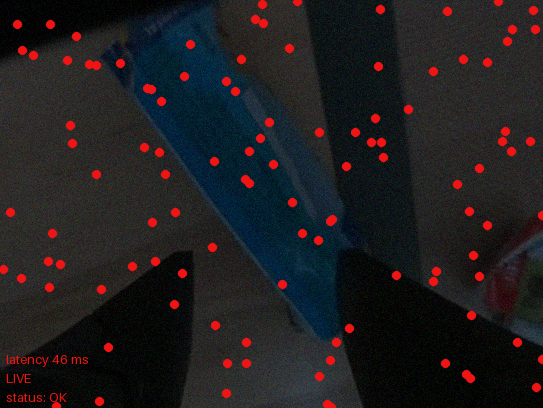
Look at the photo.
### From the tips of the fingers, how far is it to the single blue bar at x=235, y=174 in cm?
4.1 centimeters

